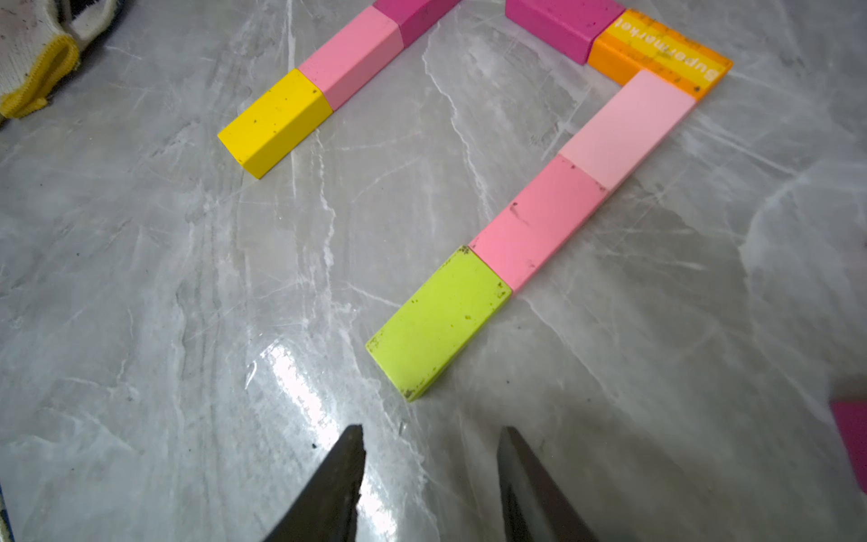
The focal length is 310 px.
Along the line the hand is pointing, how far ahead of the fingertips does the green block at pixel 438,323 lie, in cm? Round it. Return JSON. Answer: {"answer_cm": 4}
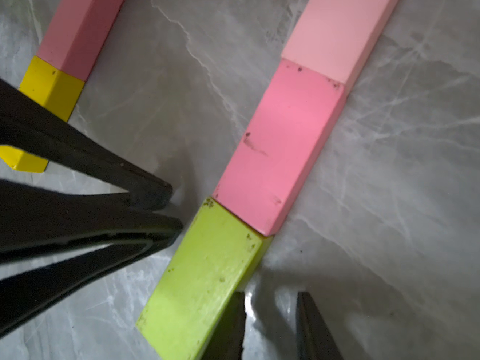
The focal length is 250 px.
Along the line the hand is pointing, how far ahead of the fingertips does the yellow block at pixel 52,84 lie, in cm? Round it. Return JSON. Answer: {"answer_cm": 8}
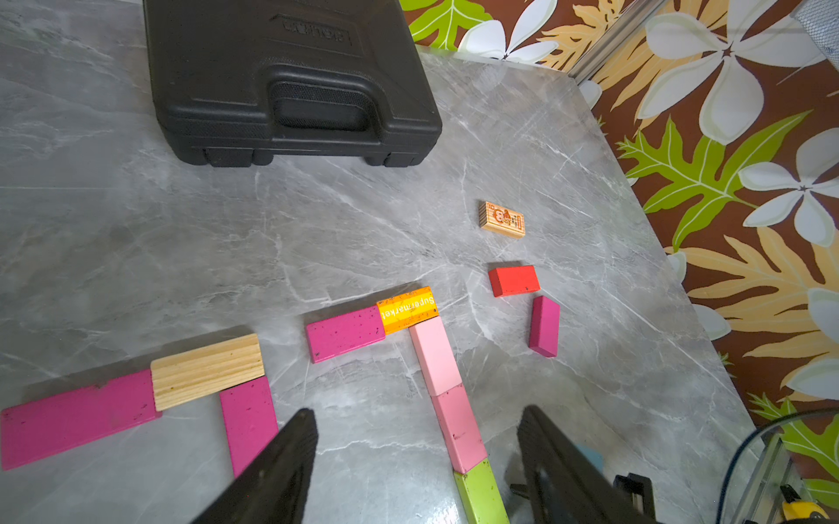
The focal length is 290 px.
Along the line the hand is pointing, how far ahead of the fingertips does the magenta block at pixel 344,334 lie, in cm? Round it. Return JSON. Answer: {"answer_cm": 12}
